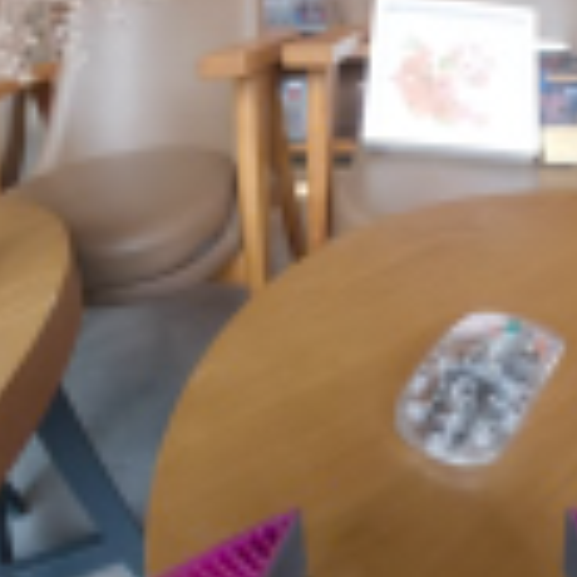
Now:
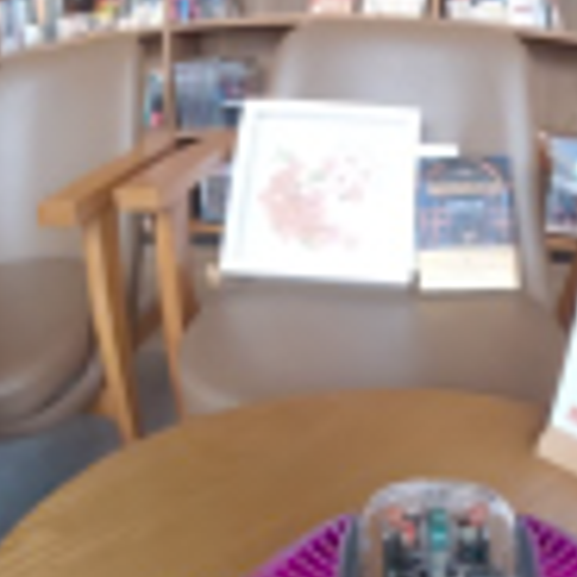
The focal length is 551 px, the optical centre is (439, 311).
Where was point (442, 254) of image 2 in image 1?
[563, 131]
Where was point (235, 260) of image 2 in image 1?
[373, 131]
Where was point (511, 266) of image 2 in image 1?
out of view
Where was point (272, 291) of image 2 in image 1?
[411, 159]
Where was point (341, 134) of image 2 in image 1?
[466, 27]
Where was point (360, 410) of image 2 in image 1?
[566, 202]
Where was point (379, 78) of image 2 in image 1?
out of view
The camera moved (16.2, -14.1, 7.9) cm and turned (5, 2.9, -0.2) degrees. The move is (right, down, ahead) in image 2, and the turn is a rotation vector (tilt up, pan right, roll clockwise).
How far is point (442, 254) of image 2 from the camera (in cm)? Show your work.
In image 1: (563, 131)
Lens distortion: too large to triangulate
Depth ~ 85.2 cm
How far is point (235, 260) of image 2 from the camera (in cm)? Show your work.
In image 1: (373, 131)
Lens distortion: too large to triangulate
Depth ~ 81.1 cm
